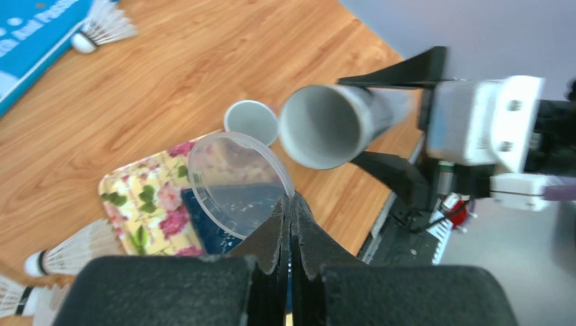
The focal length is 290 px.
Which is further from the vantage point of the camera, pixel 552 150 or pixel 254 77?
pixel 254 77

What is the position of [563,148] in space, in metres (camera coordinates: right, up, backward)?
(0.177, 0.011, -0.191)

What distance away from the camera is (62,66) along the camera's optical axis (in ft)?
1.295

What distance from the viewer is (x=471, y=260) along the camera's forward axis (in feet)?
1.680

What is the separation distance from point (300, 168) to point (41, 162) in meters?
0.334

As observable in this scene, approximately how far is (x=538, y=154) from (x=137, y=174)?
413 millimetres

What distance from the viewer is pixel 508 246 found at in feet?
1.820

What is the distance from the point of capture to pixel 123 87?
414 millimetres

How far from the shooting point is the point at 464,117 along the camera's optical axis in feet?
0.463

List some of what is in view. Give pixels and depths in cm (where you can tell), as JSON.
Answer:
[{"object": "small white cup", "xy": [251, 122], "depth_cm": 39.4}, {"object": "clear round lid", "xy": [235, 183]}]

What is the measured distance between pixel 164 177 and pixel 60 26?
253 mm

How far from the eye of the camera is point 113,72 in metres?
0.417

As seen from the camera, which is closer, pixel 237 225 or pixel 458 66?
pixel 237 225

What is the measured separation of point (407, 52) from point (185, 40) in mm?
518

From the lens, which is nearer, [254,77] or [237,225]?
[237,225]

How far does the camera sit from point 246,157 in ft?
0.538

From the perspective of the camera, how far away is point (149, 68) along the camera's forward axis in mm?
437

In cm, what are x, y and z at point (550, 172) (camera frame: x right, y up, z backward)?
(18.3, -0.5, -20.6)
